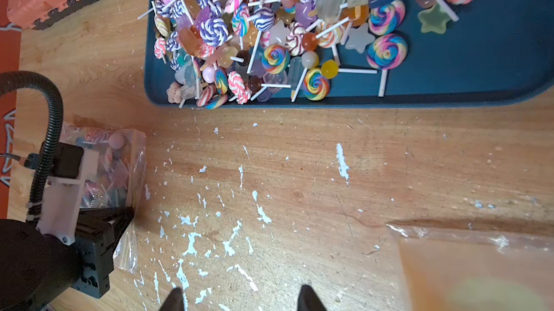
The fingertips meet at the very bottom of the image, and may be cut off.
[INFO] the blue tray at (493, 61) left or right of hand: right
[INFO] Cam view up-or-down from the gripper axis for the blue tray: up
[INFO] forward gap from fingertips along the tool axis to the blue tray: 4.9 inches
